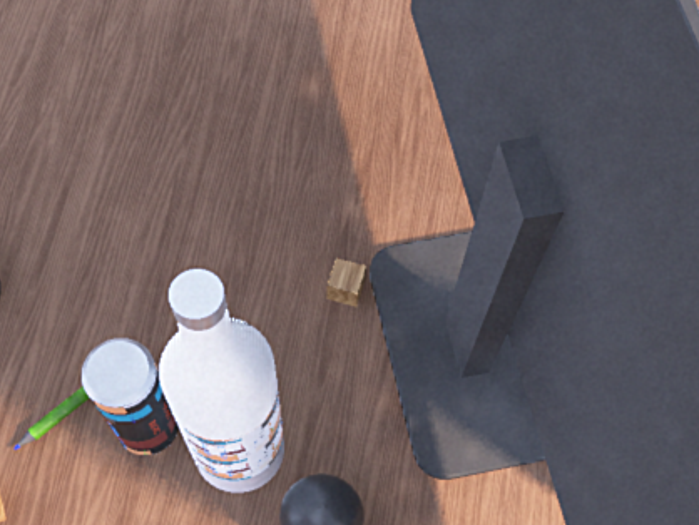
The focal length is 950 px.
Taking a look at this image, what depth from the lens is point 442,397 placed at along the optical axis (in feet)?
2.625

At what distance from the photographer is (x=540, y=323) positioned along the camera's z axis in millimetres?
655

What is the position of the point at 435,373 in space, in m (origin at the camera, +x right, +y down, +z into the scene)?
(0.074, 0.096, 0.810)

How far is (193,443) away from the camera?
2.191ft

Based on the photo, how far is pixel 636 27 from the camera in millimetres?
448

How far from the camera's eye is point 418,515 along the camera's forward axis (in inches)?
30.02

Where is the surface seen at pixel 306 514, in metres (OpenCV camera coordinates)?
(-0.032, 0.189, 0.697)

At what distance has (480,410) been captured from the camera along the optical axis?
79.6 cm

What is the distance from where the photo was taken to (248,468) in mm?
710

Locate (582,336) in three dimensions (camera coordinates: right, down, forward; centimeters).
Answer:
(14.2, 4.6, 57.9)

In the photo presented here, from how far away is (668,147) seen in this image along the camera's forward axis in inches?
17.12

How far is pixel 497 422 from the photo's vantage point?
791 mm
